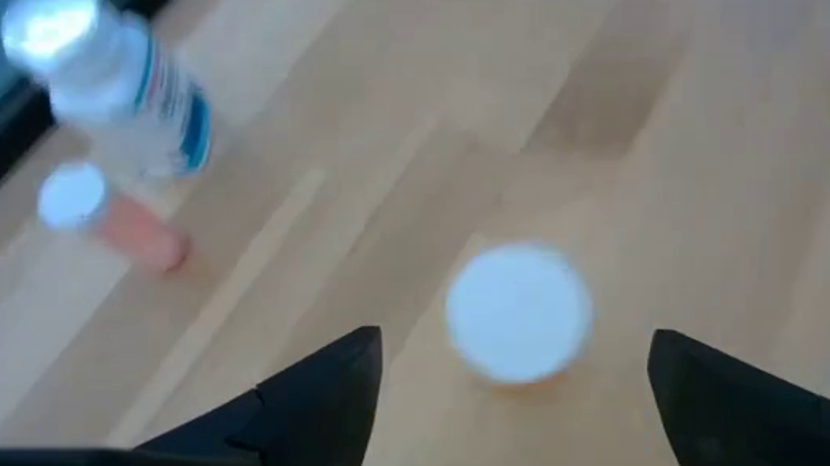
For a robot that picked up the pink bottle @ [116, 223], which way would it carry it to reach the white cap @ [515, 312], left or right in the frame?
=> Right
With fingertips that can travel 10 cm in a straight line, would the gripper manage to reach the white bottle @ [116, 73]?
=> No
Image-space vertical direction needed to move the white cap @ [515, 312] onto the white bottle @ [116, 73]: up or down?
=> Up
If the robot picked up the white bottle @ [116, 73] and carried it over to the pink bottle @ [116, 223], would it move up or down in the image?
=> Down
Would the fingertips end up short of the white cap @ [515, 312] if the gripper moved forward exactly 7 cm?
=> No
